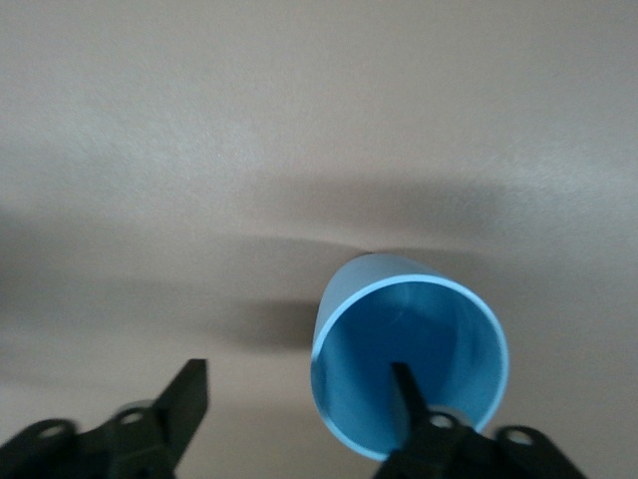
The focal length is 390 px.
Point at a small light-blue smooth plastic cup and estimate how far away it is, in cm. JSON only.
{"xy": [391, 309], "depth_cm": 25.6}
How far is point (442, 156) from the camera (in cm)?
24.0
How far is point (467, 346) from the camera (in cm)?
18.8
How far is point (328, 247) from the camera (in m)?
0.249
